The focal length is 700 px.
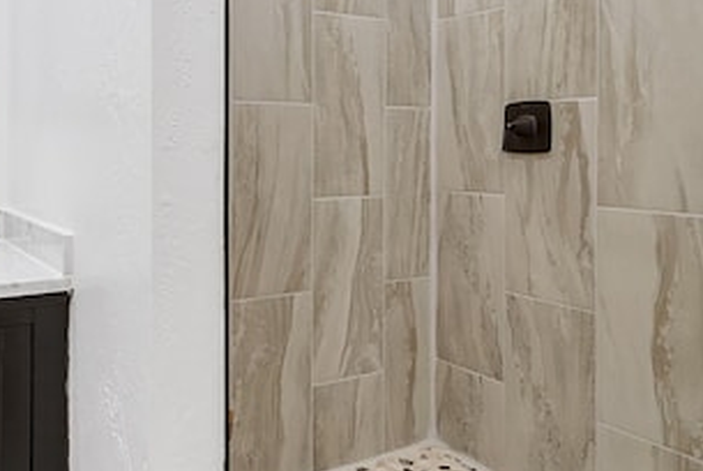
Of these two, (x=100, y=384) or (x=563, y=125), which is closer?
(x=100, y=384)

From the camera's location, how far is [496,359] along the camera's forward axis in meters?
2.41

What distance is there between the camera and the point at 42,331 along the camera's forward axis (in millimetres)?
1347

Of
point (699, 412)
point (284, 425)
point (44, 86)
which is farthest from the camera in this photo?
point (284, 425)

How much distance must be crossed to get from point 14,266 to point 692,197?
5.27ft

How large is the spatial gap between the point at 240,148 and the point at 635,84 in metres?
1.08

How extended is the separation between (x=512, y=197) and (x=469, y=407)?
2.35ft

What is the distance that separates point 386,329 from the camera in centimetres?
245

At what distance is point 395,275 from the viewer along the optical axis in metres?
2.46

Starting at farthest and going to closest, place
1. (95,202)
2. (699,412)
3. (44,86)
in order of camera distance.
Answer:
(699,412) > (44,86) > (95,202)

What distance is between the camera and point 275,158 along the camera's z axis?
2.12m

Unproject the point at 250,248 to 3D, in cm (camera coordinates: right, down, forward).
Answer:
(-31, 3, 211)

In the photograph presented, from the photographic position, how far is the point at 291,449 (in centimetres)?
227

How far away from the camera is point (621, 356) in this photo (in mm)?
2092

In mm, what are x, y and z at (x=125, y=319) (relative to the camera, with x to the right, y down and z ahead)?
(-374, 138, 1138)

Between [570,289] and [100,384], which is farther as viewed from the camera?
[570,289]

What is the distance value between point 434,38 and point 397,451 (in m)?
1.40

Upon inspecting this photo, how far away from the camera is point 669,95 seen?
1.88 metres

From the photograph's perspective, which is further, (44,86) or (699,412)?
(699,412)

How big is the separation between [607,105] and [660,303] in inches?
20.9

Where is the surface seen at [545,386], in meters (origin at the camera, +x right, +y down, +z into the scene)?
(0.55, 0.43, 2.29)

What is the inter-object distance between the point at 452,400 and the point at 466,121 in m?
0.94

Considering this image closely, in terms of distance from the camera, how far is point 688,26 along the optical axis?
1.81 metres
